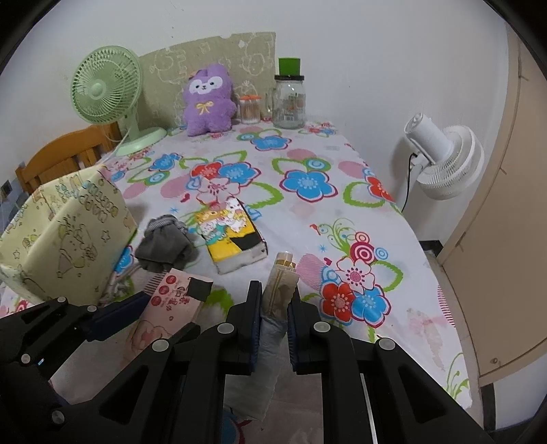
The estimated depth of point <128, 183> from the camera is 13.0 inches.
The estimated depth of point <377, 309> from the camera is 6.3 inches.
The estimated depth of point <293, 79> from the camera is 15.4 inches.
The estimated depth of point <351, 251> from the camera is 8.2 inches.
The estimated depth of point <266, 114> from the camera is 22.0 inches.
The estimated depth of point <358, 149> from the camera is 26.1 inches.
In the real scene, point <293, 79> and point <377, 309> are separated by 19.2 inches, point to point.
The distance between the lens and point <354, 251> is 8.2 inches.
